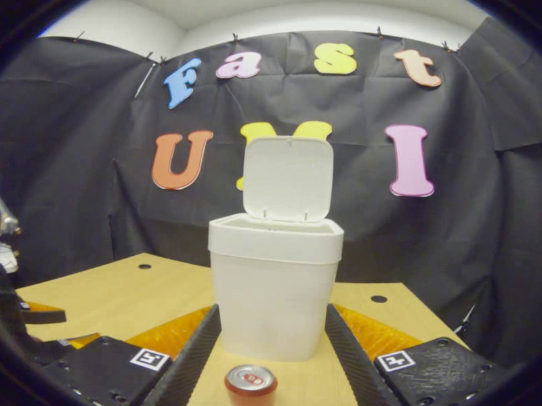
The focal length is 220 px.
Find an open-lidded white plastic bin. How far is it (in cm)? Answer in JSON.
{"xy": [276, 241], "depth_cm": 28.2}
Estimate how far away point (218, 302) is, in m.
0.311
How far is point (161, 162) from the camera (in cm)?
87.3
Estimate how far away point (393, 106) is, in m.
0.655
